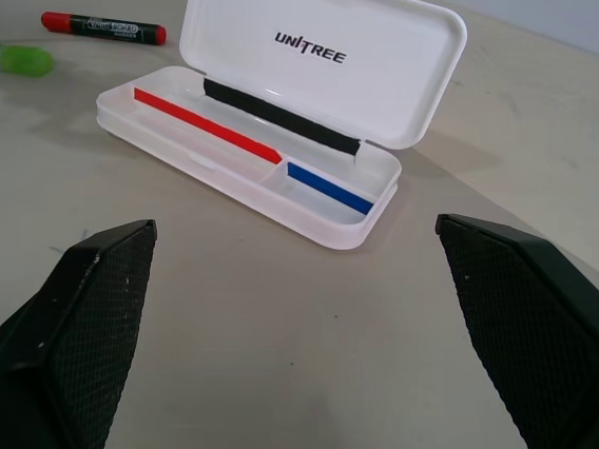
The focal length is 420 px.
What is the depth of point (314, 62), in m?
0.260
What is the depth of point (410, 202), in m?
0.266
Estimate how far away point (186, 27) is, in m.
0.298
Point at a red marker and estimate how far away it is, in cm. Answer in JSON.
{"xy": [103, 26], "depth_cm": 39.3}
